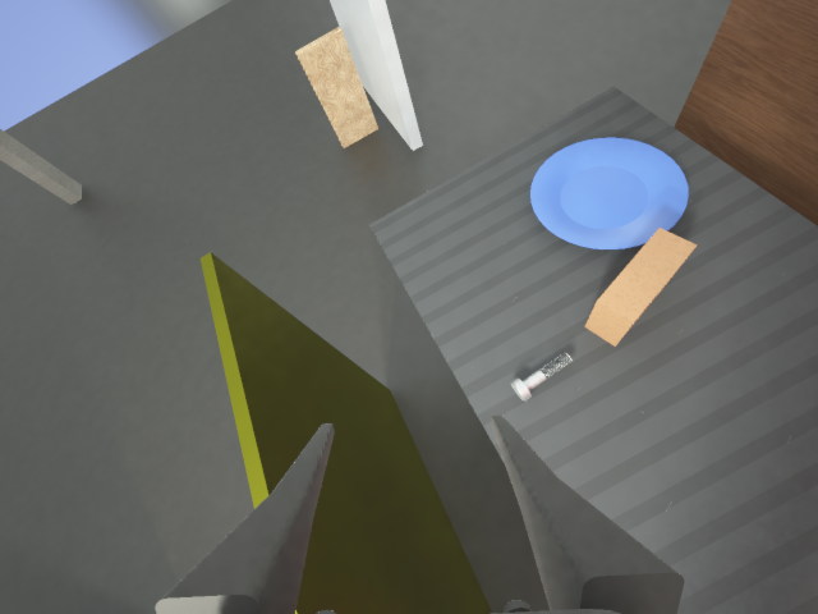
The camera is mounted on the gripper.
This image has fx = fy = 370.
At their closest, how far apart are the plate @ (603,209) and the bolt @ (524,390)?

16.7 cm

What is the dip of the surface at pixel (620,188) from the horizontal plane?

0°

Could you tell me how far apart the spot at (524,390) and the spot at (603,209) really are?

32.6 cm

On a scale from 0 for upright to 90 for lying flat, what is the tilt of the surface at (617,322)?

1°

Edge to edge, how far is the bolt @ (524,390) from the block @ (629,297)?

5.3 cm

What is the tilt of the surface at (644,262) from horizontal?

0°

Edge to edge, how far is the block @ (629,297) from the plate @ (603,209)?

1.7 cm

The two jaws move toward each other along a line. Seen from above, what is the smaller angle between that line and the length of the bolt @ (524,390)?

29°

